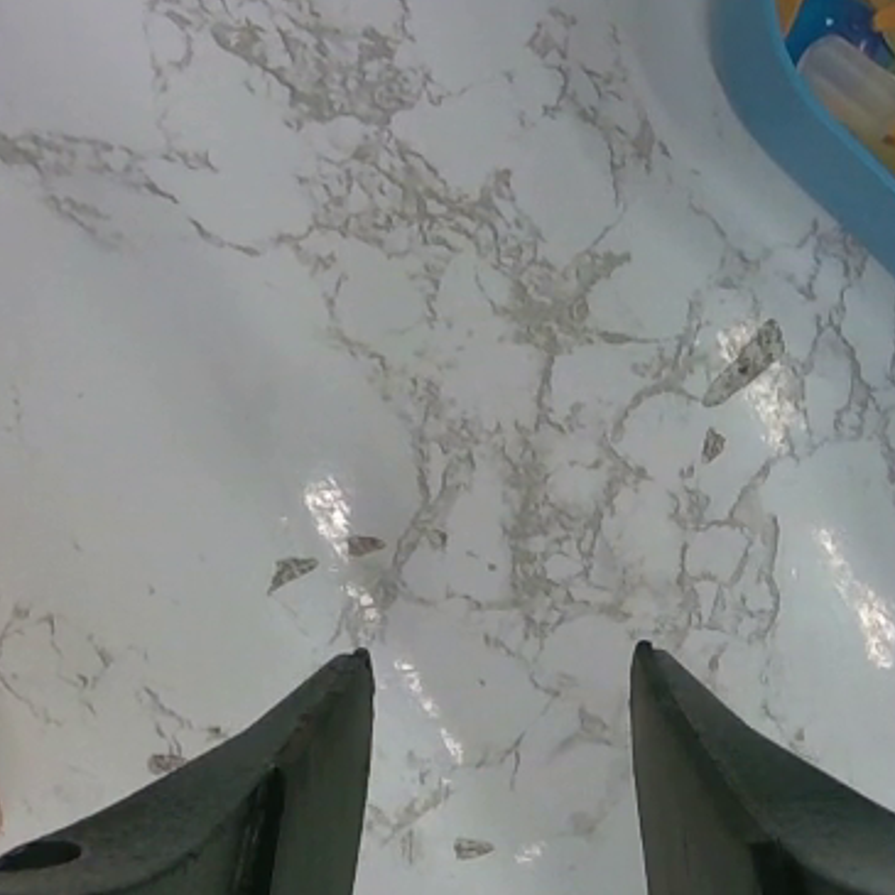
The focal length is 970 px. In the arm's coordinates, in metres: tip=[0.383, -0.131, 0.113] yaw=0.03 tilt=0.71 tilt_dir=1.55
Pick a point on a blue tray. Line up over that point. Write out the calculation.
Blue tray: pixel (785, 121)
Spot straight below the gripper: (488, 561)
Offset right in the picture ≈ 0.064 m
Offset up in the picture ≈ 0.100 m
Picture right, in the arm's axes = (cos(yaw), sin(yaw)) = (cos(0.03), sin(0.03)) = (1.000, 0.030)
Picture up, in the arm's axes = (-sin(yaw), cos(yaw)) = (-0.030, 1.000)
Move = offset right * picture right + offset up * picture up = 0.064 * (1.000, 0.030) + 0.100 * (-0.030, 1.000) = (0.061, 0.102) m
Target = tip + move = (0.383, -0.131) + (0.061, 0.102) = (0.444, -0.029) m
Length of the move = sqrt(0.061^2 + 0.102^2) = 0.119 m
Lined up to begin with (within 0.02 m)? 0.119 >= 0.02, so no
